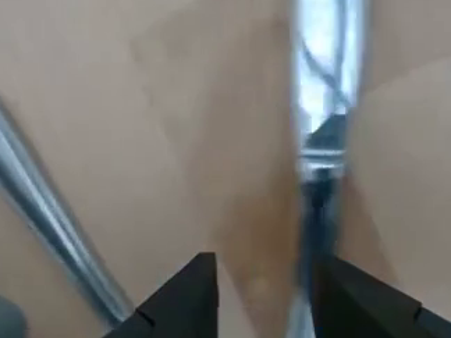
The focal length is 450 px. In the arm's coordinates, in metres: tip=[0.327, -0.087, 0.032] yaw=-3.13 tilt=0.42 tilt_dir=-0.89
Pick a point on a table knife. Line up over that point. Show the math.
Table knife: at (323, 106)
Going straight down, the gripper lands at: (284, 252)
Error right in the image ≈ 0.013 m
Error up in the image ≈ 0.046 m
Image right, in the arm's axes = (cos(yaw), sin(yaw)) = (cos(-3.13), sin(-3.13)) = (-1.000, -0.012)
Image up, in the arm's axes = (-sin(yaw), cos(yaw)) = (0.012, -1.000)
Move = error right · image right + error up · image up = 0.013 · (-1.000, -0.012) + 0.046 · (0.012, -1.000) = (-0.012, -0.046) m
New position = tip + move = (0.327, -0.087) + (-0.012, -0.046) = (0.315, -0.133) m
Distance to move = √((-0.012)² + (-0.046)²) = 0.048 m
Lined up to begin with (within 0.02 m)? 0.048 ≥ 0.02, so no
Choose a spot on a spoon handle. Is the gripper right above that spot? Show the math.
Spoon handle: at (43, 216)
Going straight down, the gripper lands at: (284, 252)
Error right in the image ≈ -0.086 m
Error up in the image ≈ 0.010 m
Image right, in the arm's axes = (cos(yaw), sin(yaw)) = (cos(-3.13), sin(-3.13)) = (-1.000, -0.012)
Image up, in the arm's axes = (-sin(yaw), cos(yaw)) = (0.012, -1.000)
Move = error right · image right + error up · image up = -0.086 · (-1.000, -0.012) + 0.010 · (0.012, -1.000) = (0.086, -0.009) m
New position = tip + move = (0.327, -0.087) + (0.086, -0.009) = (0.413, -0.096) m
Distance to move = √(0.086² + (-0.009)²) = 0.086 m
Lined up (within 0.02 m)? 0.086 ≥ 0.02, so no
